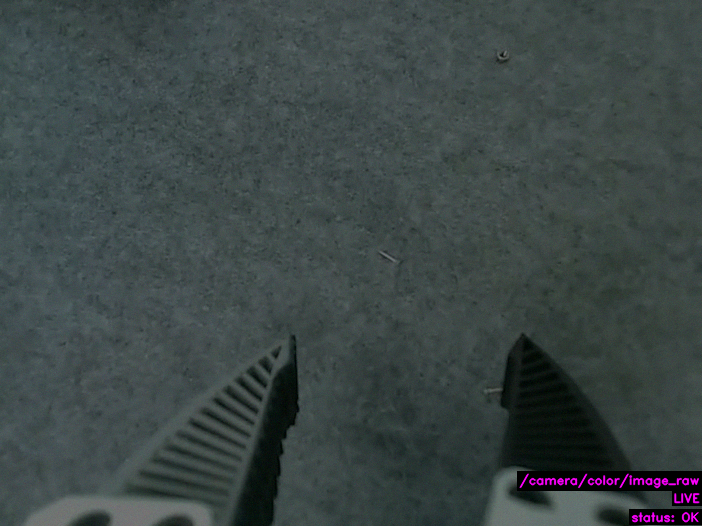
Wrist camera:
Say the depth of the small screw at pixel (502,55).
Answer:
0.18 m.
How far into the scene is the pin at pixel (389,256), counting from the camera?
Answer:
0.16 m.
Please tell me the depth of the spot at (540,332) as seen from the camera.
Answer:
0.16 m.
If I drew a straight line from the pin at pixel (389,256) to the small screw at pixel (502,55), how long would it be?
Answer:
0.09 m.
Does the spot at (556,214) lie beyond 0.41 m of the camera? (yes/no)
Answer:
No.
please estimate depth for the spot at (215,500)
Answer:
0.08 m.
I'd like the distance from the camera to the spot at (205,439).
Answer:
0.09 m.
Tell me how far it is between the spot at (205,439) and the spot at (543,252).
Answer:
0.12 m.
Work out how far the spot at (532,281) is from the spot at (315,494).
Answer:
0.09 m.
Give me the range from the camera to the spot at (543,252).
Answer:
0.16 m.
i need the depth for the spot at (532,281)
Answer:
0.16 m.
